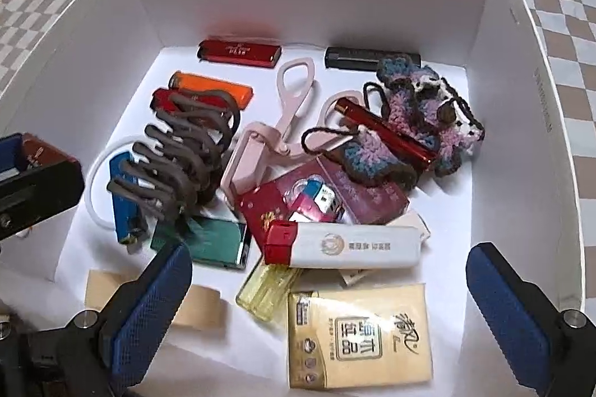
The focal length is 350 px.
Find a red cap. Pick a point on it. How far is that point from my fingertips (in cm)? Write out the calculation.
Where the fingertips would meet: pixel (333, 244), depth ≈ 12.9 cm
Red cap: pixel (282, 233), depth ≈ 16.4 cm
Ahead = object depth − fingertip depth = 16.4 − 12.9 = 3.5 cm
Right of the fingertips ≈ -2.5 cm
Down from the fingertips ≈ 0.5 cm
Straight-line distance = √(ahead² + right² + down²) = √(3.5² + (-2.5)² + 0.5²) = 4.3 cm
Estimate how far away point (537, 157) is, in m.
0.125
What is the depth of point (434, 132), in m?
0.223
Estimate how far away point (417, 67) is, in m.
0.247
